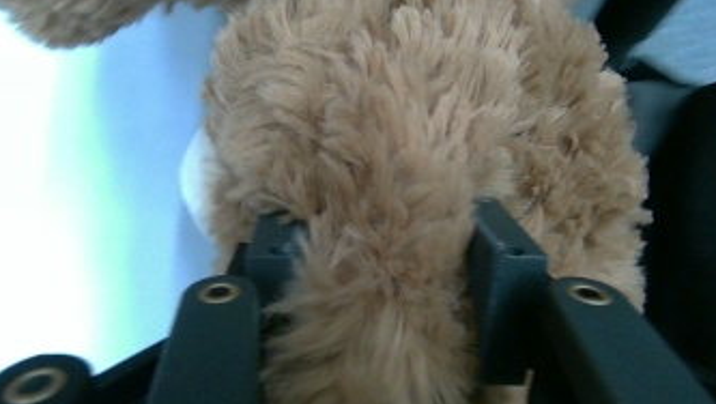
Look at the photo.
**Less than 100 mm between the lens and pixel (577, 280)?
1) No
2) Yes**
2) Yes

**So how far away from us is pixel (624, 278) in this picture?
1) 24 mm
2) 102 mm
3) 49 mm**
2) 102 mm

**Check if pixel (24, 74) is closer to camera than pixel (364, 340).
1) Yes
2) No**
2) No

**Give me the direct distance from pixel (671, 76) to pixel (577, 280).
1) 1927 mm
2) 463 mm
3) 945 mm
4) 227 mm**
2) 463 mm

**Could you estimate how far pixel (671, 76) is from the camera?
1) 440 mm
2) 767 mm
3) 1337 mm**
1) 440 mm

